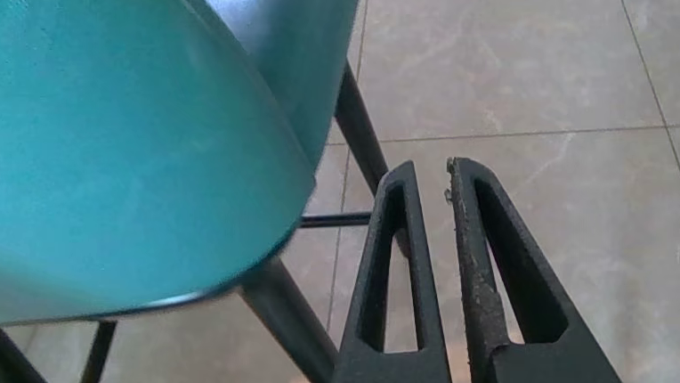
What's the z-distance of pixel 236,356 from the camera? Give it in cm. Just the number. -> 90.4
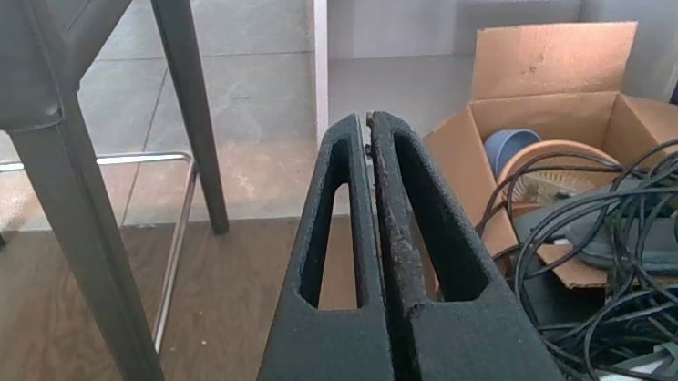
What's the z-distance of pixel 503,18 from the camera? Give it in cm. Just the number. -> 118.7
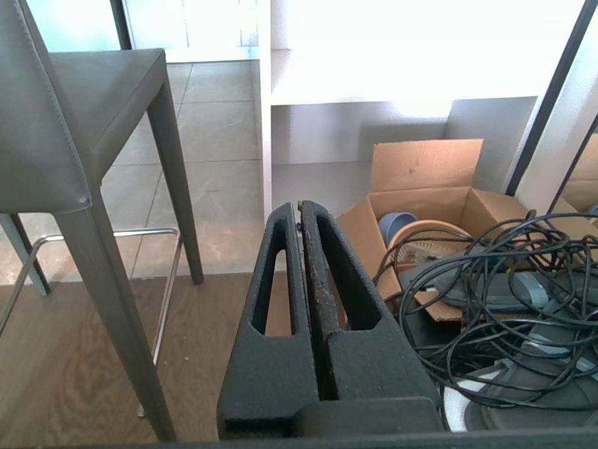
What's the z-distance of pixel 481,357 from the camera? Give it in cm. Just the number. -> 52.7
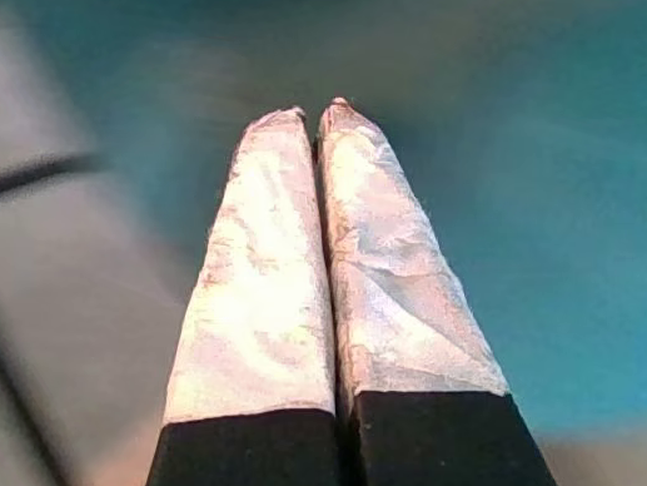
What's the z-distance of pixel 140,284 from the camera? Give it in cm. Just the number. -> 82.1
